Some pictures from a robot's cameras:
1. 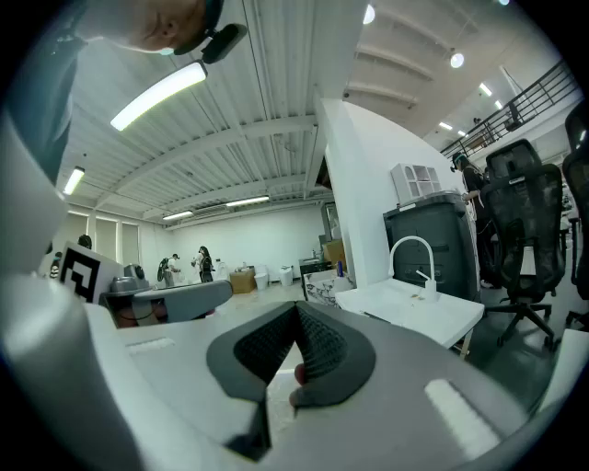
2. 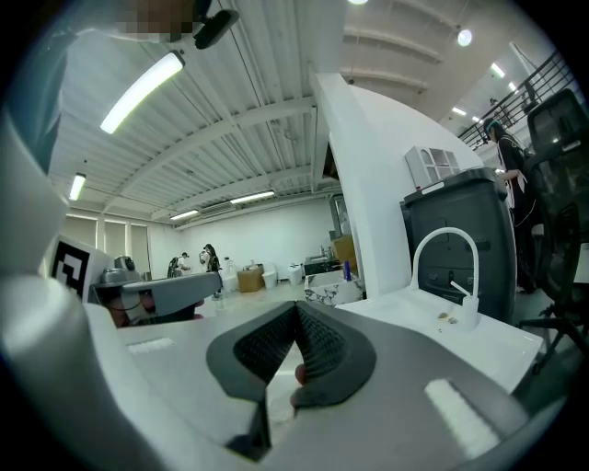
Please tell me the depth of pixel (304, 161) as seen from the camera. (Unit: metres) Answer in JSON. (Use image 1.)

{"answer_m": 2.68}

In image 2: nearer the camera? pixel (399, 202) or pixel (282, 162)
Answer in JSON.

{"answer": "pixel (399, 202)"}

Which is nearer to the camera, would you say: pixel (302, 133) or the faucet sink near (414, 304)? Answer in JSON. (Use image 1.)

{"answer": "faucet sink near (414, 304)"}

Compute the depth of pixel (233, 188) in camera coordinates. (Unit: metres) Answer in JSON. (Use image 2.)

{"answer_m": 3.08}

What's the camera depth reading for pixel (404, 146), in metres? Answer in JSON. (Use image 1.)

{"answer_m": 2.01}

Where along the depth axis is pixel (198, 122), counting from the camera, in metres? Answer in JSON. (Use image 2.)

{"answer_m": 1.27}

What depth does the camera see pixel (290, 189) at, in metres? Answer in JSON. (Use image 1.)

{"answer_m": 3.87}

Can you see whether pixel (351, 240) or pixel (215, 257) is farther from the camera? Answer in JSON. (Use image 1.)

{"answer": "pixel (215, 257)"}

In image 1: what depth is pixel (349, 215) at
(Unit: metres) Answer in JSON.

{"answer_m": 1.11}

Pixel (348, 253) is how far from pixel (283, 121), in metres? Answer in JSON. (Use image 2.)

{"answer_m": 2.04}

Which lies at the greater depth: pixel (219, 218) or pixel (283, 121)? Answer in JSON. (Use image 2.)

{"answer": "pixel (219, 218)"}

